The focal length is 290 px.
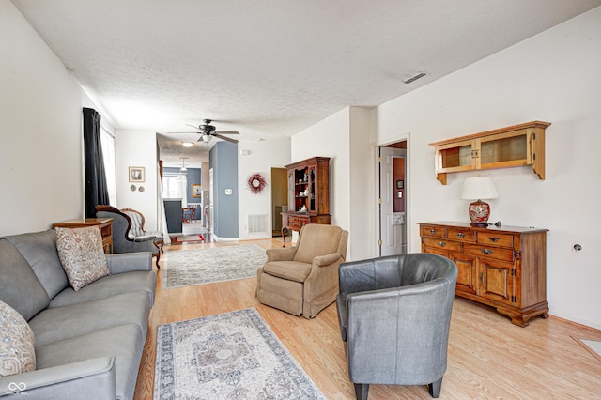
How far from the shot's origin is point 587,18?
251 cm

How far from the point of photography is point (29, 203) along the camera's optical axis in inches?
99.6

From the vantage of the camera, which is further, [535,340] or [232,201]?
[232,201]

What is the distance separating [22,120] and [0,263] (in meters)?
1.48

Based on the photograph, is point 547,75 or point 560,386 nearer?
point 560,386

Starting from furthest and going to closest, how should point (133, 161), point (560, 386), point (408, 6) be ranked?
point (133, 161), point (408, 6), point (560, 386)

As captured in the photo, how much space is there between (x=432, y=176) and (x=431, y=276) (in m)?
2.53

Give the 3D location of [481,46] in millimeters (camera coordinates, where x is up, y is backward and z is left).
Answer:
(1591, -2996, -1873)

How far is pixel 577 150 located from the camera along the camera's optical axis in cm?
259

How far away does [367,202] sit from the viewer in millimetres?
5145

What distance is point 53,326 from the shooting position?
5.21ft

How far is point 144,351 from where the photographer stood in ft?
7.22

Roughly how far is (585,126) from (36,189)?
496cm

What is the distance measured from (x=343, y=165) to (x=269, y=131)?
2.40 m

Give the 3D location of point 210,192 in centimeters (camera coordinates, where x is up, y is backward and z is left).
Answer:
(23, -927, 287)

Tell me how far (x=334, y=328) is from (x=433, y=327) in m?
1.22

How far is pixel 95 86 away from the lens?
3969 mm

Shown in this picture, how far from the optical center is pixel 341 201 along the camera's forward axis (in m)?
5.31

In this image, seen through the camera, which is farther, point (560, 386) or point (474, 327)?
point (474, 327)

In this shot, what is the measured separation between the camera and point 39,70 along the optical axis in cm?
277

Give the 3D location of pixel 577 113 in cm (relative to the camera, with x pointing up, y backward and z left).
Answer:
(78, -258, -248)

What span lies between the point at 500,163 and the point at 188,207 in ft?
44.6

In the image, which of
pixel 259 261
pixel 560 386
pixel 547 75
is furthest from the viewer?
pixel 259 261
